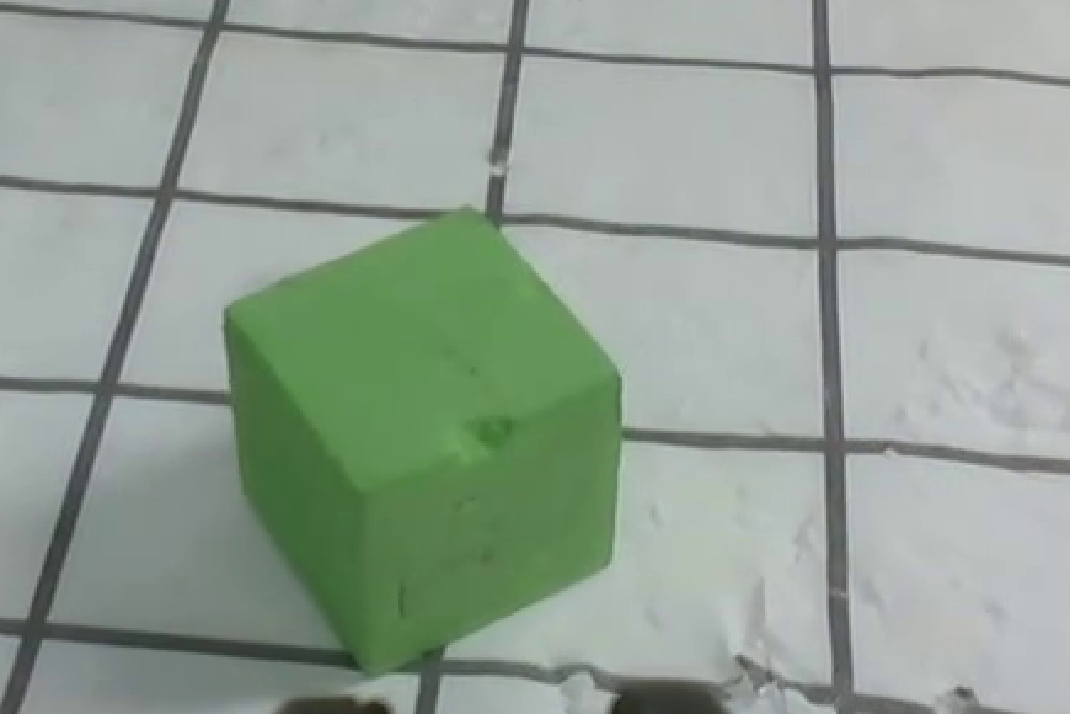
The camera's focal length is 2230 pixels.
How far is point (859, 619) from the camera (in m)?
0.277
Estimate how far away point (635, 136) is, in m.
0.346
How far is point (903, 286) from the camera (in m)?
0.321
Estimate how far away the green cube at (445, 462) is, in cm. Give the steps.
Actual span ~ 4.8 cm
Opposite edges: (345, 256), (518, 610)
Span in pixels = sqrt((518 - 345)**2 + (610 - 256)**2) = 394 px
Distance from the camera = focal length * actual span / span in pixels = 2230 * 4.8 / 394 = 27.2 cm
